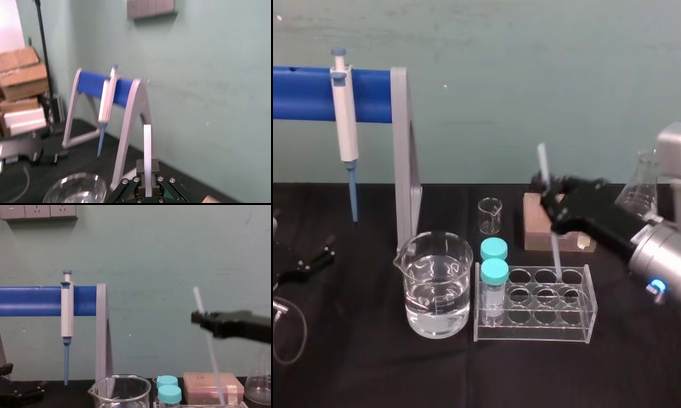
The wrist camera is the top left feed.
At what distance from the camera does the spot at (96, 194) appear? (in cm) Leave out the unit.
29.9
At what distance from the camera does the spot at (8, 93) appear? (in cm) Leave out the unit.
150.4
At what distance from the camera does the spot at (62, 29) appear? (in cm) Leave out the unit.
133.7
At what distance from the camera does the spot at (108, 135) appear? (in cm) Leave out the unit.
68.6
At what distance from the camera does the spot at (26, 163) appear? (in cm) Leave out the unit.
50.8
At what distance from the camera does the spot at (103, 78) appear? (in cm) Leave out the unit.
47.5
